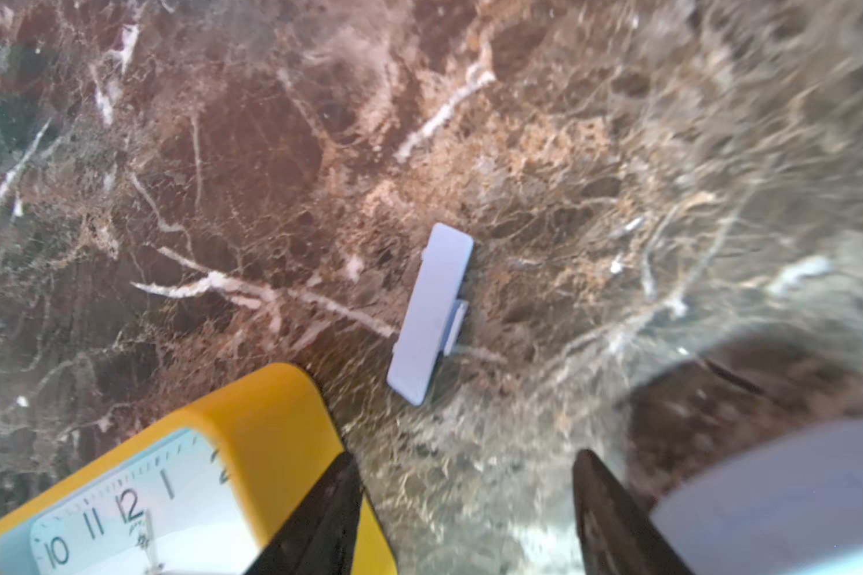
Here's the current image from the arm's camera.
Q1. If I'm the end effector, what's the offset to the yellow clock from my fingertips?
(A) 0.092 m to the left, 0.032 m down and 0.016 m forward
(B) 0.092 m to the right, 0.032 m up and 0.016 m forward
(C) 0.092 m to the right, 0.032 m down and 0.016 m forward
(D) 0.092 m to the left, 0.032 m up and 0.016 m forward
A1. A

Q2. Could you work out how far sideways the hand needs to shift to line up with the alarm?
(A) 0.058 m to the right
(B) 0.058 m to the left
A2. B

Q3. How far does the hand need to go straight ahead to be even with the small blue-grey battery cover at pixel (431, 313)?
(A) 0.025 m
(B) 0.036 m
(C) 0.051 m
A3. C

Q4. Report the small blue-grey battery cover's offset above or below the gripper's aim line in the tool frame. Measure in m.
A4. 0.008 m up

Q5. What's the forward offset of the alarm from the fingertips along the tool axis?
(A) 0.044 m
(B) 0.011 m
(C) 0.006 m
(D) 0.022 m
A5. D

